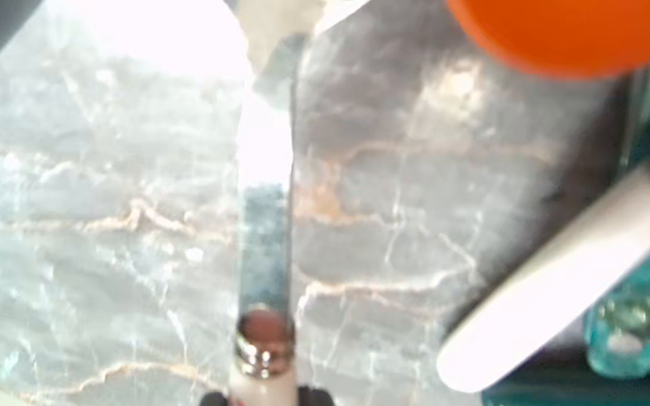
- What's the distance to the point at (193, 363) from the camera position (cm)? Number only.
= 17.9
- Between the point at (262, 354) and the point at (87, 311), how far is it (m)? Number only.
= 0.111
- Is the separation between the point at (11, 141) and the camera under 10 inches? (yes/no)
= Yes
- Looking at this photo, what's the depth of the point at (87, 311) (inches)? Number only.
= 6.7
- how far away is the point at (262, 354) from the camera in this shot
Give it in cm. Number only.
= 8.1
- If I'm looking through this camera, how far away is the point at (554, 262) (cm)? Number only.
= 10.8
